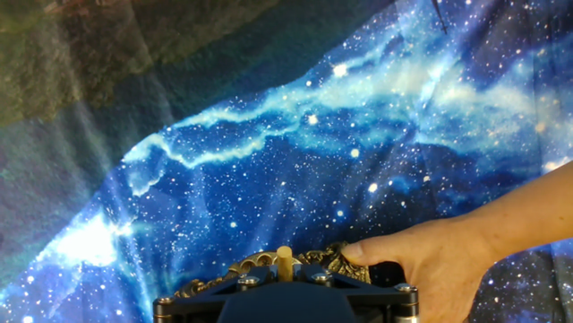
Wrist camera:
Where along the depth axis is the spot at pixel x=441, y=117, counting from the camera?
37.6 centimetres.

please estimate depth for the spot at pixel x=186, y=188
37.1 centimetres.

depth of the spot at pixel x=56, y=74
33.7 centimetres.

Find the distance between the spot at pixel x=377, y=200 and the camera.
39.2 centimetres.

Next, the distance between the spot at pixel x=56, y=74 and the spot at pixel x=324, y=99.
22.7 centimetres.

